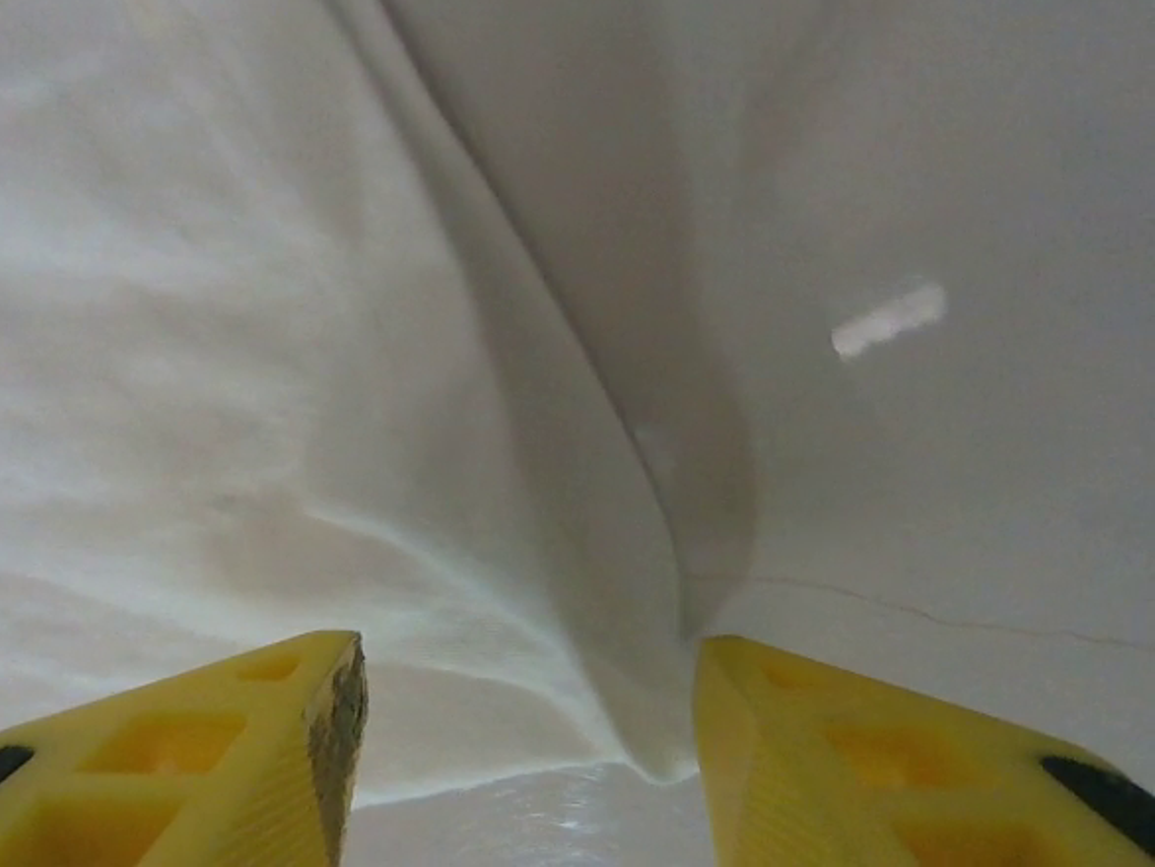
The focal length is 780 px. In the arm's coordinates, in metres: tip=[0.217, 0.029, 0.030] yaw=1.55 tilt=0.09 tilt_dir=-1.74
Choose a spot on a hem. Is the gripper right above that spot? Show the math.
Hem: at (633, 594)
Where the gripper would land: (540, 592)
Error right in the picture ≈ 0.013 m
Error up in the picture ≈ -0.002 m
Picture right, in the arm's axes = (cos(yaw), sin(yaw)) = (cos(1.55), sin(1.55)) = (0.021, 1.000)
Picture up, in the arm's axes = (-sin(yaw), cos(yaw)) = (-1.000, 0.021)
Move = error right * picture right + error up * picture up = 0.013 * (0.021, 1.000) + (-0.002) * (-1.000, 0.021) = (0.002, 0.013) m
Goal = tip + move = (0.217, 0.029) + (0.002, 0.013) = (0.219, 0.042) m
Distance to move = sqrt(0.002^2 + 0.013^2) = 0.013 m
Lined up (within 0.02 m)? 0.013 < 0.02, so yes
